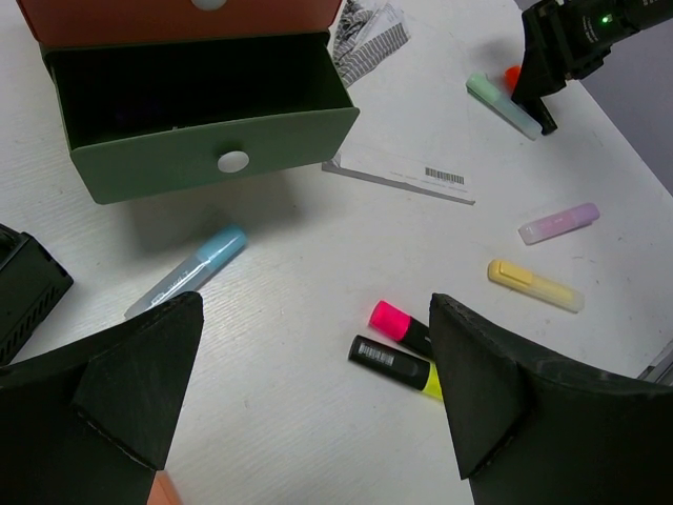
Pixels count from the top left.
The green drawer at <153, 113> is located 9.1 inches from the end effector's fingertips.
Relative to the jaws, the side-to-side position of the purple highlighter is 10.4 inches right.
The lateral shift required before the jaws line up with the pale blue pen at <218, 251> is 3.6 inches left.
